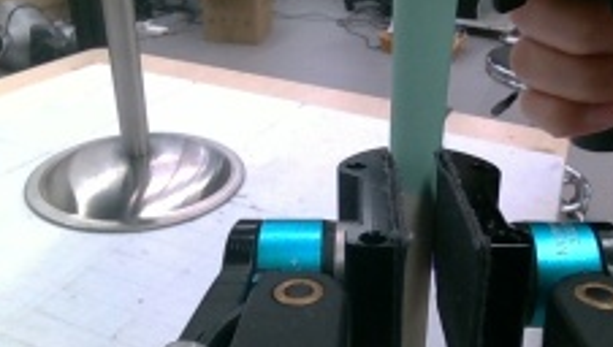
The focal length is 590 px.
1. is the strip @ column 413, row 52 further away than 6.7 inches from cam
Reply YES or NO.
NO
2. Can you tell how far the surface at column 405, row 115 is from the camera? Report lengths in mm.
101 millimetres
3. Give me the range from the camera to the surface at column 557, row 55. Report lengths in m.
0.186 metres
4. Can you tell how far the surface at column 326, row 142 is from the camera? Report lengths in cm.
49.7 centimetres
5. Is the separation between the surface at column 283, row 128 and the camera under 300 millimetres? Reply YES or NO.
NO
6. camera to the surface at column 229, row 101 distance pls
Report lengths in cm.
57.5 centimetres
